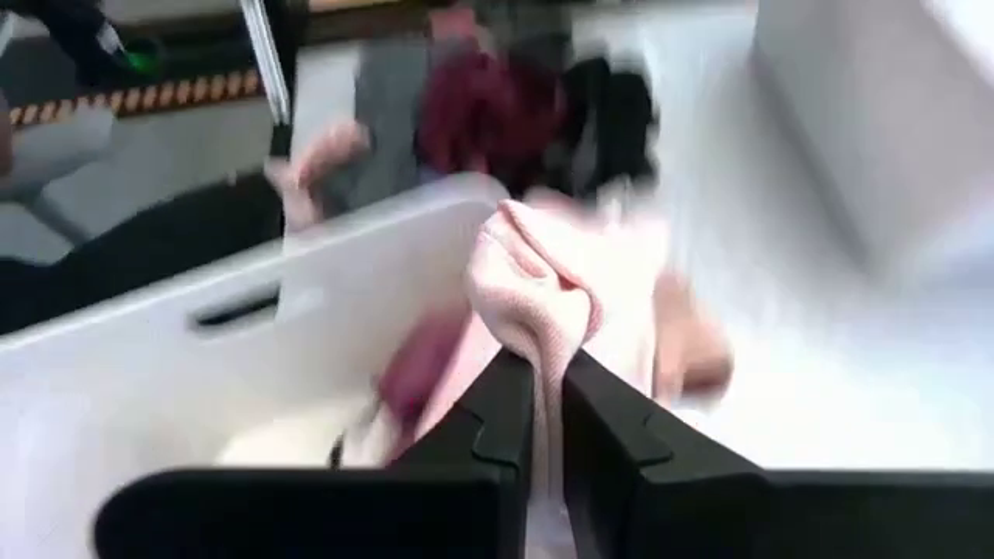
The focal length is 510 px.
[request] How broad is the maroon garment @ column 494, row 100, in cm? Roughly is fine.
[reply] 13 cm
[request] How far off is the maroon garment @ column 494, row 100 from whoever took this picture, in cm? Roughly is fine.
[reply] 45 cm
